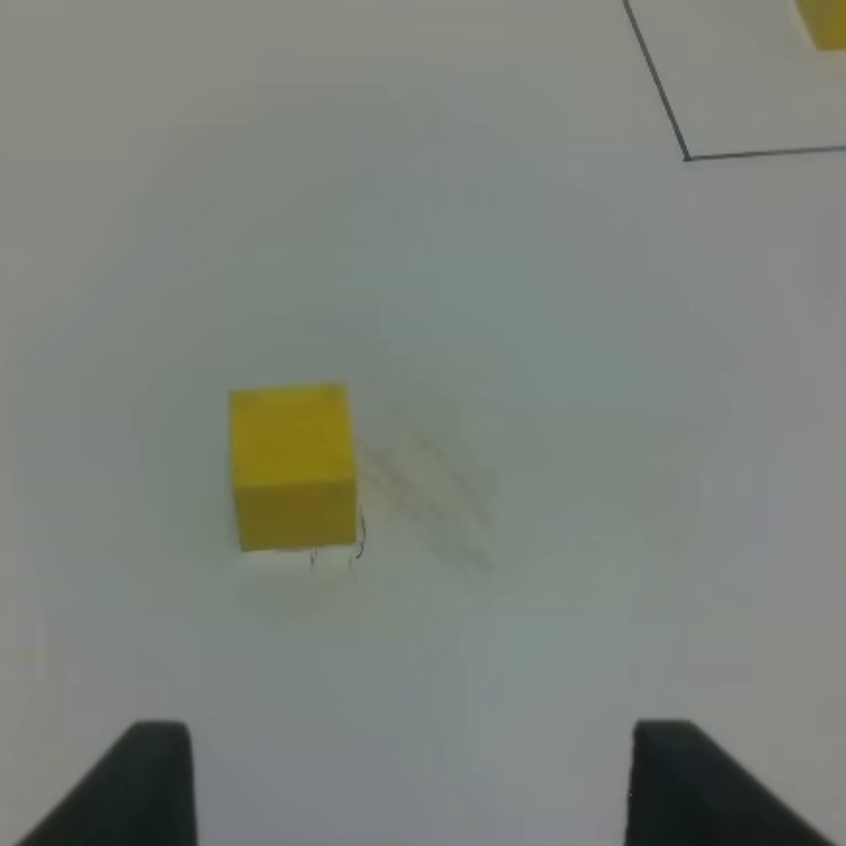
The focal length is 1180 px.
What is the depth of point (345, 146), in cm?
52.1
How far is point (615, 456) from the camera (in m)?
0.43
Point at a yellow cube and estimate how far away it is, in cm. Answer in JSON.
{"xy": [294, 467], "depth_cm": 37.6}
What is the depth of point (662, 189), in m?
0.50
